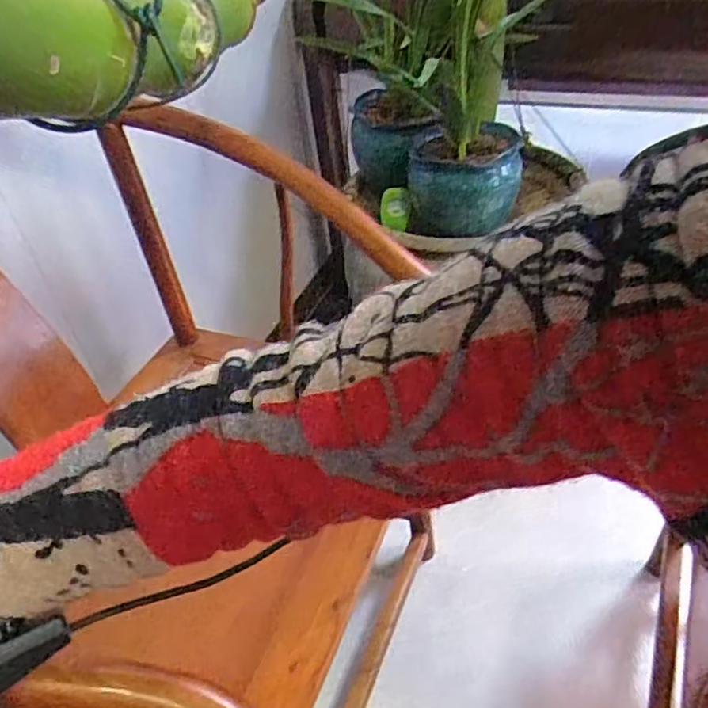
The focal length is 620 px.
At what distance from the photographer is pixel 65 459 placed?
293 millimetres

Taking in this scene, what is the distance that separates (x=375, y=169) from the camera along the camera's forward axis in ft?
3.968

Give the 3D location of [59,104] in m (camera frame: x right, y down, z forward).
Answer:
(-0.171, -0.145, 0.360)

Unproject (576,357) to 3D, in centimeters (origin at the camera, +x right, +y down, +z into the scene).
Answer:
(7.3, 0.1, 20.4)

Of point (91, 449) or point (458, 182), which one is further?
point (458, 182)

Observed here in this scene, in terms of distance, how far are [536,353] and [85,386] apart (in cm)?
69.5

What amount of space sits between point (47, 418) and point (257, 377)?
0.561m

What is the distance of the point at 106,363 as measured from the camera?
3.475 feet

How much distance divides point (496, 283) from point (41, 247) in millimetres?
848

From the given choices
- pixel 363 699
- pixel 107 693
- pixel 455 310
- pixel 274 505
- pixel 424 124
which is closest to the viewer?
pixel 455 310

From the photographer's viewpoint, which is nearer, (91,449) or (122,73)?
(91,449)

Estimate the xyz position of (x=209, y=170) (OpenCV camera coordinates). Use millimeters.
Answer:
(-239, -304, 1031)

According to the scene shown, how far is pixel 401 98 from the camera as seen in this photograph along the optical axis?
109.4 centimetres

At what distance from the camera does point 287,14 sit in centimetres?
86.3

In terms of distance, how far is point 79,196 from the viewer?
33.81 inches

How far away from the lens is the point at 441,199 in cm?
93.2

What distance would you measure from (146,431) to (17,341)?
547 millimetres

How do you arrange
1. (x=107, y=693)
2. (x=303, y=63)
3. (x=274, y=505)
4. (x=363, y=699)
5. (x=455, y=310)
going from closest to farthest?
(x=455, y=310)
(x=274, y=505)
(x=107, y=693)
(x=363, y=699)
(x=303, y=63)

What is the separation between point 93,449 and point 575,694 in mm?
905

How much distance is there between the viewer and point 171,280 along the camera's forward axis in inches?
39.43

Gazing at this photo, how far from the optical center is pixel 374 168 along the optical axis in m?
1.207

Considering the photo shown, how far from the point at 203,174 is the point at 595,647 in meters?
0.981
